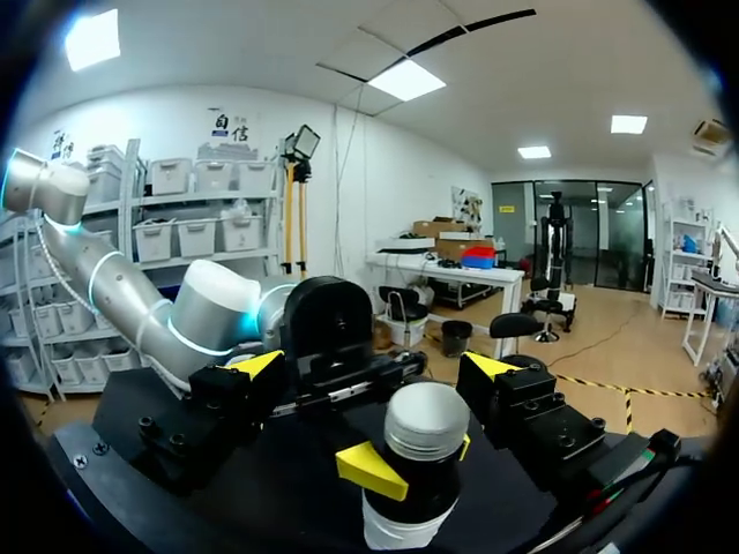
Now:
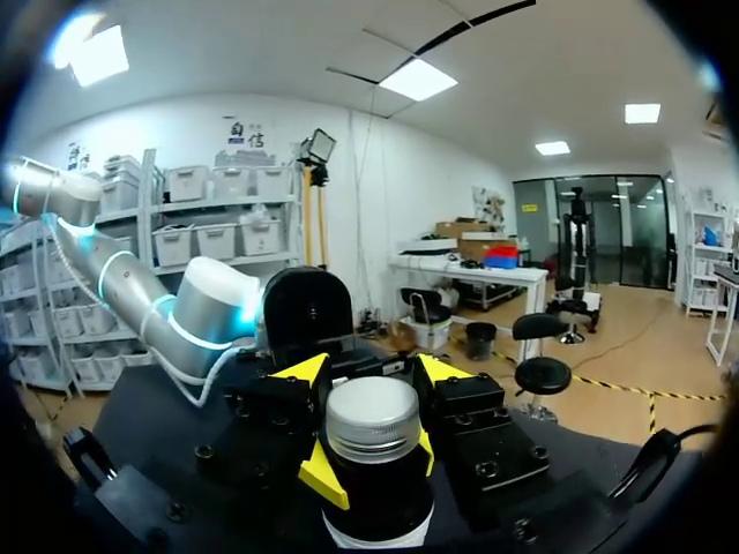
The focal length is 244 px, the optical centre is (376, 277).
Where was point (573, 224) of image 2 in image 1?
[550, 227]
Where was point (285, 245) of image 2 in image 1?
[265, 241]
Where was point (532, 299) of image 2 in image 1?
[508, 299]
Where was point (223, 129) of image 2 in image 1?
[208, 121]
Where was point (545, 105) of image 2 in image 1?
[530, 111]
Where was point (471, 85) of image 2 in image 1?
[460, 89]
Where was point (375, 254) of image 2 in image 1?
[353, 252]
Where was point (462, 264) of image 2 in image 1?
[439, 264]
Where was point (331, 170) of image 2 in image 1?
[314, 166]
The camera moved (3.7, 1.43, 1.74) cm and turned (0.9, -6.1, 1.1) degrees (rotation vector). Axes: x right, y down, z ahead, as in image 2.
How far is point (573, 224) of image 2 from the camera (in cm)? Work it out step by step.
Match in image 1: (550, 227)
Lens distortion: too large to triangulate
Depth ≈ 199.0 cm
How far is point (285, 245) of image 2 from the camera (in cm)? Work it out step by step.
Match in image 1: (265, 241)
Lens distortion: too large to triangulate
Depth ≈ 188.3 cm
